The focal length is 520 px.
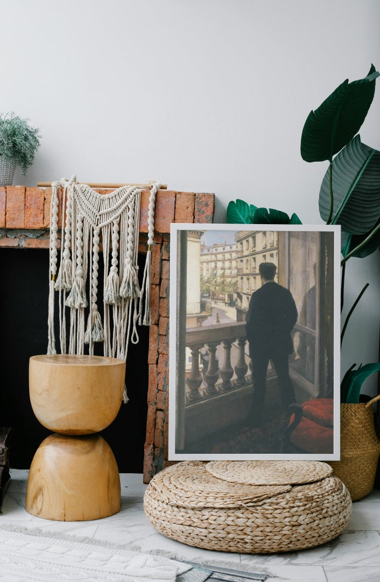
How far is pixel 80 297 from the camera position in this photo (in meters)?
2.13

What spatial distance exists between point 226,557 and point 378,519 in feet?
2.18

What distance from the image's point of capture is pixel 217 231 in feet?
6.31

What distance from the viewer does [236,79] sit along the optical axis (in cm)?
240

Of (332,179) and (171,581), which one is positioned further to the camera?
(332,179)

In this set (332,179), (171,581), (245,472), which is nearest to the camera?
(171,581)

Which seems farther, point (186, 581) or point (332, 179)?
point (332, 179)

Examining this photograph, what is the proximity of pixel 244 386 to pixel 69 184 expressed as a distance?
1.08 meters

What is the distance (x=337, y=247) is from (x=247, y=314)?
42 cm

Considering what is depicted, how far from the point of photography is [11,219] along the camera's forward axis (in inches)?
85.0

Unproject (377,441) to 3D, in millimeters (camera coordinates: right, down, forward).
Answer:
(774, 621, 2143)

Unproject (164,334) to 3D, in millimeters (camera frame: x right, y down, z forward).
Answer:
(-108, 184, 2199)

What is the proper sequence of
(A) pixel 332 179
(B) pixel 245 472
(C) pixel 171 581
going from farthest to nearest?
(A) pixel 332 179 > (B) pixel 245 472 > (C) pixel 171 581

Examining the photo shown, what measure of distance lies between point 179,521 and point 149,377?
696 millimetres

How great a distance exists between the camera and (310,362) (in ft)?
6.25

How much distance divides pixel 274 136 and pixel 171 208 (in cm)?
64

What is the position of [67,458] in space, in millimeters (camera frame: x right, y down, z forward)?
(-421, 575, 1786)

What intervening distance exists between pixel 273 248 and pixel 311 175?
2.22ft

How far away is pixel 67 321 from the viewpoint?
2.37 metres

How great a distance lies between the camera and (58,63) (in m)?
2.42

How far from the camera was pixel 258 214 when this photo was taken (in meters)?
2.05

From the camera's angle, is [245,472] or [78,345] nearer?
[245,472]

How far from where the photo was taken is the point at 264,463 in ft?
6.20
